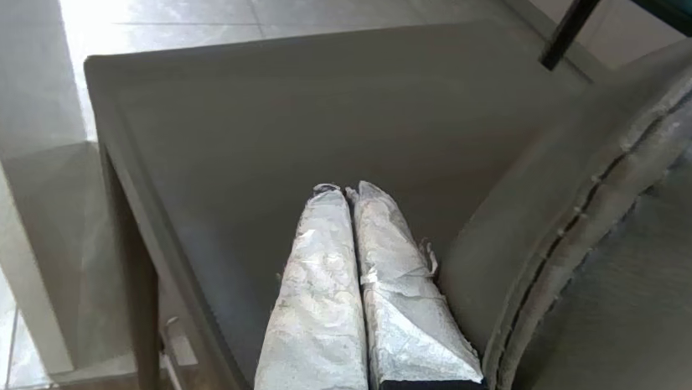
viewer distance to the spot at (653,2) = 86.0 centimeters
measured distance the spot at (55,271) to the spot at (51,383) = 19.0 centimeters
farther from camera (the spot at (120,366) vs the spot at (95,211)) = The spot at (95,211)
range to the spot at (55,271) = 74.6 centimeters
